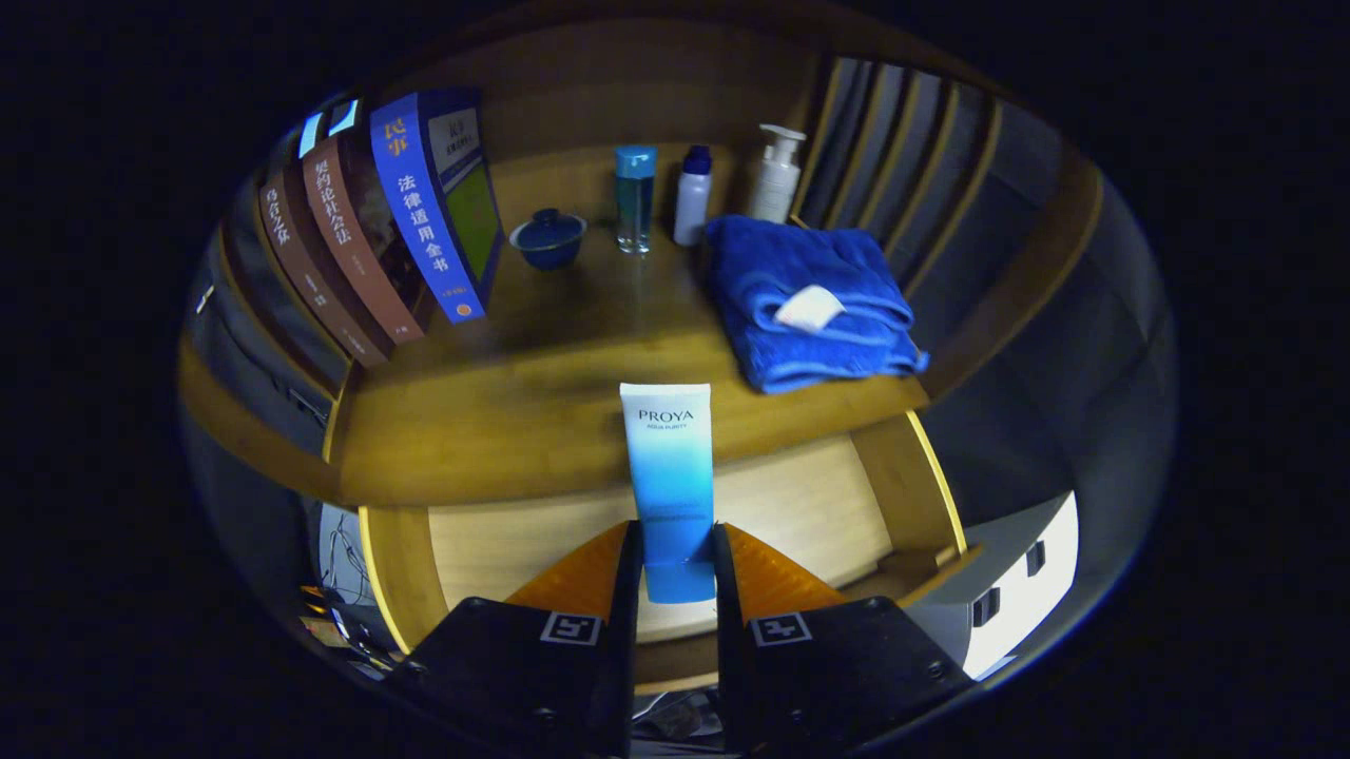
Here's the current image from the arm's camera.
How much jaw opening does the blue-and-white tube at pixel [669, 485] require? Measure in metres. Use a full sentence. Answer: The width across the blue-and-white tube at pixel [669, 485] works out to 0.033 m.
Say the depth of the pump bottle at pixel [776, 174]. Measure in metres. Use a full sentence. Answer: Along the camera's viewing axis, the pump bottle at pixel [776, 174] is 0.274 m out.
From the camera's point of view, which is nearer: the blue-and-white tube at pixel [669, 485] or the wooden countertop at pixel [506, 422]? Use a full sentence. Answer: Of the blue-and-white tube at pixel [669, 485] and the wooden countertop at pixel [506, 422], nearest the camera position is the blue-and-white tube.
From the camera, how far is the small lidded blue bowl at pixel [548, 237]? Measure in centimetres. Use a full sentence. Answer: From the viewpoint of this photo, the small lidded blue bowl at pixel [548, 237] is 27.1 cm away.
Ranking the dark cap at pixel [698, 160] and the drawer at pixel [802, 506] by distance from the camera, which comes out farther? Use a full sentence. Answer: In terms of distance to the camera, between the dark cap at pixel [698, 160] and the drawer at pixel [802, 506] the larger belongs to the drawer.
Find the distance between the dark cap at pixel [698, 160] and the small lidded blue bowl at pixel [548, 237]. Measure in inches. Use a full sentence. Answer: The real-world distance between the dark cap at pixel [698, 160] and the small lidded blue bowl at pixel [548, 237] is approximately 6.5 in.
